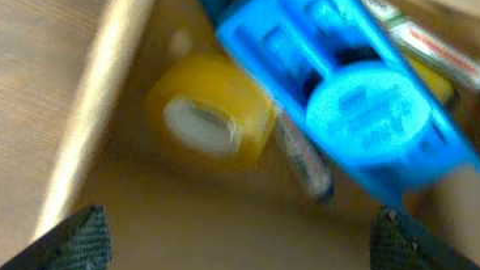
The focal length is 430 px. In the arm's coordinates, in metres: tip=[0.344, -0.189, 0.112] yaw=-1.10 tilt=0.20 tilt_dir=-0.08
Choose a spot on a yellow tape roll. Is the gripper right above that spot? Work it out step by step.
Yellow tape roll: pixel (211, 112)
Spot straight below the gripper: (221, 96)
Gap right in the image ≈ -0.004 m
Gap up in the image ≈ -0.009 m
Image right, in the arm's axes = (cos(yaw), sin(yaw)) = (cos(-1.10), sin(-1.10)) = (0.454, -0.891)
Image up, in the arm's axes = (-sin(yaw), cos(yaw)) = (0.891, 0.454)
Move = gap right × image right + gap up × image up = -0.004 × (0.454, -0.891) + (-0.009) × (0.891, 0.454) = (-0.010, -0.001) m
New position = tip + move = (0.344, -0.189) + (-0.010, -0.001) = (0.334, -0.190) m
Distance to move = √((-0.010)² + (-0.001)²) = 0.010 m
Lined up (within 0.02 m)? 0.010 < 0.02, so yes
